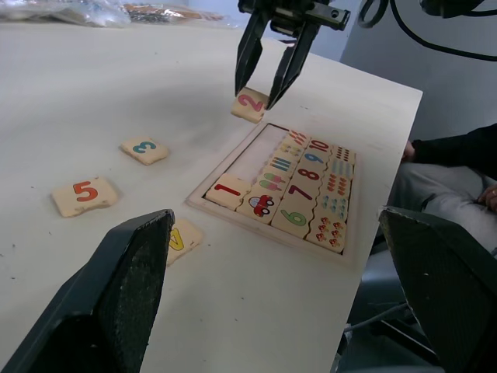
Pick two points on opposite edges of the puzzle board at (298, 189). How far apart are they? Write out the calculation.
Physical size ≈ 12.9 cm
Opposite edges: (224, 160), (355, 211)
Size in pixels = √((355 − 224)² + (211 − 160)²) = 141 px
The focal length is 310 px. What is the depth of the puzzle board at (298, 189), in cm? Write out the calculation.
Distance = focal length × physical size / size in pixels = 310 × 12.9 / 141 = 28.4 cm
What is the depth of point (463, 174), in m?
0.983
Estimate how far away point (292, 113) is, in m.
0.443
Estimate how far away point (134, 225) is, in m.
0.078
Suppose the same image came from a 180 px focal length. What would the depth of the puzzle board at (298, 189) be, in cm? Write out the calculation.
Distance = focal length × physical size / size in pixels = 180 × 12.9 / 141 = 16.5 cm
